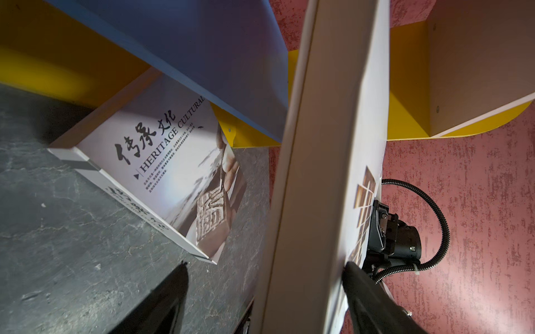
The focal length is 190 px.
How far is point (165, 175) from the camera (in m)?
0.229
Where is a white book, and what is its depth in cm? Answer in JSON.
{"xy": [149, 147], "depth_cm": 20.7}
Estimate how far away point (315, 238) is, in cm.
6.6
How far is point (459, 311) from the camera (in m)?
0.600
